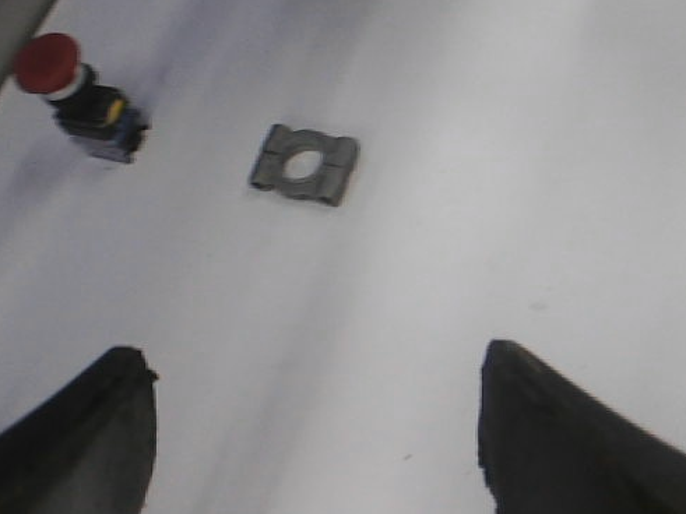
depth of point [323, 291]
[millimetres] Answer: ~340 mm
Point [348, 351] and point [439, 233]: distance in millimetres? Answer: ~72 mm
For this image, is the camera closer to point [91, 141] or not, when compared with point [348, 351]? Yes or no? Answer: no
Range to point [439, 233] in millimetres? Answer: ~337 mm
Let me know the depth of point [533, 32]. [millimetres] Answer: ~374 mm
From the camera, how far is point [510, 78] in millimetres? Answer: ~365 mm
